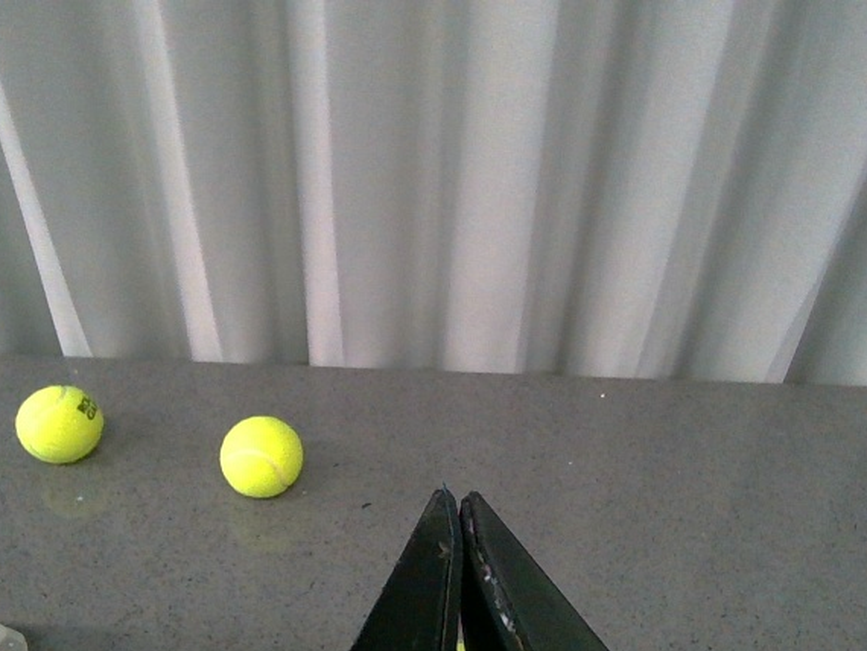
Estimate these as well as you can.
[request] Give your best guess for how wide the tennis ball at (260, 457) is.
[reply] ~2.6 inches
